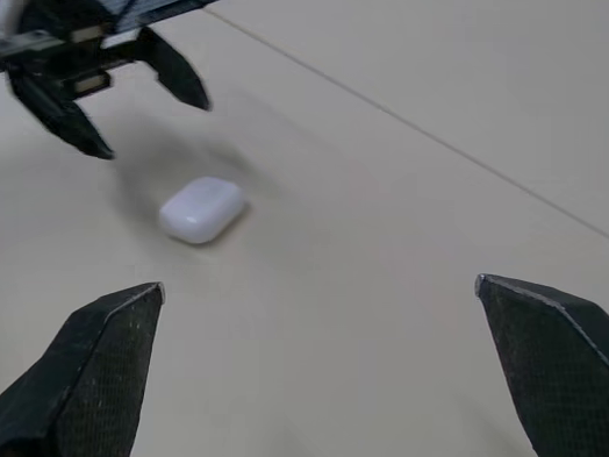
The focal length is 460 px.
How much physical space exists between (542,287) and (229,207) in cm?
23.3

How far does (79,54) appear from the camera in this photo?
0.878ft

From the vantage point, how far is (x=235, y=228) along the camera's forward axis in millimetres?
291

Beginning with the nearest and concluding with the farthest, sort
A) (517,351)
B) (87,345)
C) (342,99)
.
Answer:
(87,345), (517,351), (342,99)

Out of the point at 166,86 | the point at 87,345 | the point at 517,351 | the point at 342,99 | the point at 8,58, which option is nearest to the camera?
the point at 87,345

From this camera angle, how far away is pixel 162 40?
0.305m

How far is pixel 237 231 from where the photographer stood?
289 mm

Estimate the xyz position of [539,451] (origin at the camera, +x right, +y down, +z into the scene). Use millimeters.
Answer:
(41, 39, 78)

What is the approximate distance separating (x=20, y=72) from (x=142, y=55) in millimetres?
81

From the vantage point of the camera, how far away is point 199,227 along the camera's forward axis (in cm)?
28.4

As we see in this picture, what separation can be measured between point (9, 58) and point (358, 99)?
262 millimetres

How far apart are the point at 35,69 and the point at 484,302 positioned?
267mm

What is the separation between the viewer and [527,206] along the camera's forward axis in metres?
0.279

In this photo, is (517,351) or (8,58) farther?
(8,58)

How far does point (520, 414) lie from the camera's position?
85mm

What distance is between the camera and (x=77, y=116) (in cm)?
24.9

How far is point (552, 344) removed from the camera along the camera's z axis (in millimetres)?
75

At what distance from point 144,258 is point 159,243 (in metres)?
0.014

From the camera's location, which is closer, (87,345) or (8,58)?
(87,345)

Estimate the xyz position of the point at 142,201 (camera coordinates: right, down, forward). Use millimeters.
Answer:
(-116, -19, 320)

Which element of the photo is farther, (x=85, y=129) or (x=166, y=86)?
(x=166, y=86)

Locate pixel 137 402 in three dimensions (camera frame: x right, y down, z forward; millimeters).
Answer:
(-31, 33, 82)
